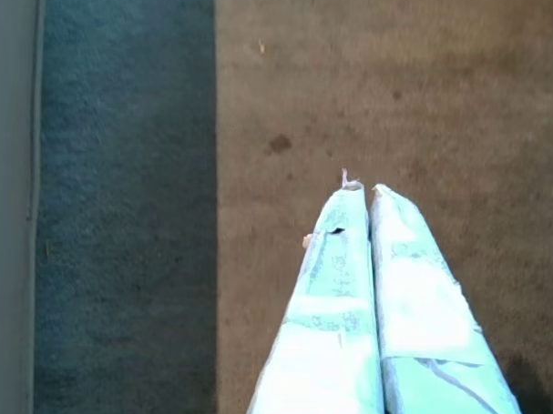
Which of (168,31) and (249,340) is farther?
(168,31)

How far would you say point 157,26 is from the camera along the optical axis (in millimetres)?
691

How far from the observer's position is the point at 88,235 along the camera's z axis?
26.15 inches

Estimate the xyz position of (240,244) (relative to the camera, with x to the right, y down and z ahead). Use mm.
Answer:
(-39, 43, 653)

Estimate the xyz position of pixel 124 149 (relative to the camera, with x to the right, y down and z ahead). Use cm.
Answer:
(-16.9, -6.2, 67.5)

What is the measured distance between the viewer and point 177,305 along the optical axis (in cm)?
64.8

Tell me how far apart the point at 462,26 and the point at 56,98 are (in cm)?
46.2

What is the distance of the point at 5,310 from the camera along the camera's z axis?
0.445 metres

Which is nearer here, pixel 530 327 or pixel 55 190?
pixel 530 327

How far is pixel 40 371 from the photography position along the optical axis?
2.114ft

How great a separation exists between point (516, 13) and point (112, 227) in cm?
50.9

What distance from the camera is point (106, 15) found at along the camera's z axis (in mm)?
696

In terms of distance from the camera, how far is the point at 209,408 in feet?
2.068

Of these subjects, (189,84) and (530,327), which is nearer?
(530,327)

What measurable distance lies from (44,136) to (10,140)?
0.788 ft

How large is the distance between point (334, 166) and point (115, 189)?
0.244m

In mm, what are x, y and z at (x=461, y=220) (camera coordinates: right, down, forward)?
(201, 16, 638)

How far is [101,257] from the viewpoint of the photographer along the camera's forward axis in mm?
660

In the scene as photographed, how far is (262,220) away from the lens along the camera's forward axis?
0.654 metres

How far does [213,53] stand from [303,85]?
10.8 centimetres

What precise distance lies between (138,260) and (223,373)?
15.5cm
